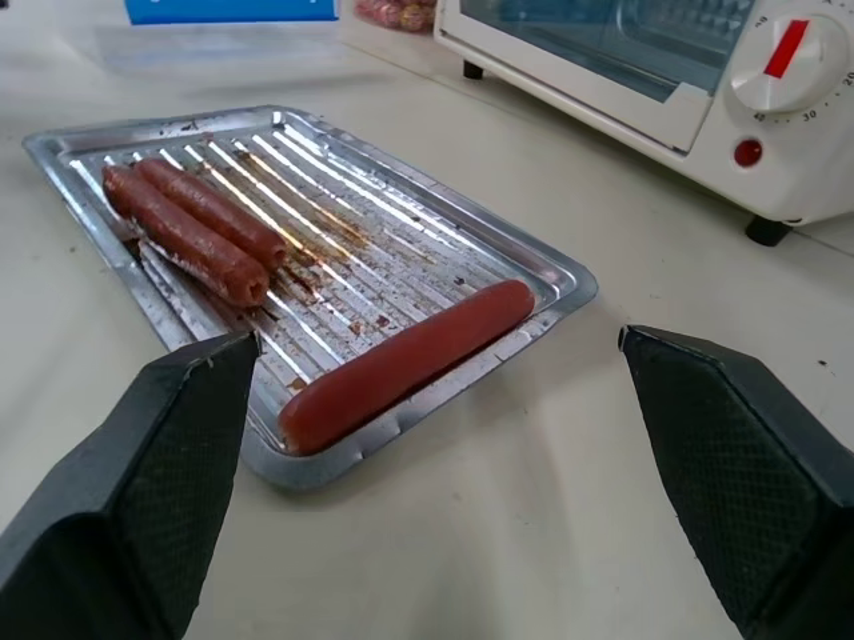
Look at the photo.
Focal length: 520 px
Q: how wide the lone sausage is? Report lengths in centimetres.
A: Around 1.7 cm.
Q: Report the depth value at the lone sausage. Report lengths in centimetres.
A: Around 14.5 cm.
